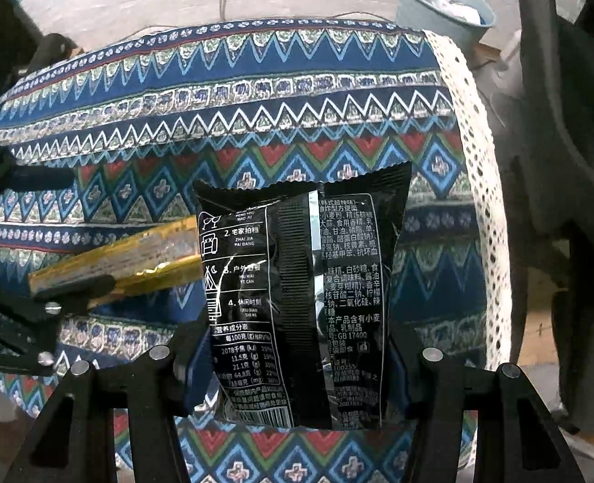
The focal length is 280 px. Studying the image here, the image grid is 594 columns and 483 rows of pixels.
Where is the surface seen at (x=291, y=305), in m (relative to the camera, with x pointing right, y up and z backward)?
(-0.002, -0.020, -0.087)

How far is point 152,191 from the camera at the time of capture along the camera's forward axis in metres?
0.21

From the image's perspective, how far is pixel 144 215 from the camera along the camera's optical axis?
20.2cm

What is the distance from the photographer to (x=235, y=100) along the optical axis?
0.22 meters

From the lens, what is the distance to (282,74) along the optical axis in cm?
21.4

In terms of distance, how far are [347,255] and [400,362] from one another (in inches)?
1.47

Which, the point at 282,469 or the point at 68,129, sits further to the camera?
the point at 68,129

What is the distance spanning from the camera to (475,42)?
422 millimetres

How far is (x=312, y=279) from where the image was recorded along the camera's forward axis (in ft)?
0.28

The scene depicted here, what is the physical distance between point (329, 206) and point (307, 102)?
15.2cm

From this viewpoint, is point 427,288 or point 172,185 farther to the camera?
point 172,185

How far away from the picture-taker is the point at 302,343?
0.282 feet

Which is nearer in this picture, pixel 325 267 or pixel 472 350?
pixel 325 267

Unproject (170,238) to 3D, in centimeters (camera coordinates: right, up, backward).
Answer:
(-7.9, 0.1, -16.5)

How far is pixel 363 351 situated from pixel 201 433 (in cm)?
14.0

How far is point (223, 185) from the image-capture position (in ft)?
0.67

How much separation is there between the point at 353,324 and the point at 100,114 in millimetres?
297
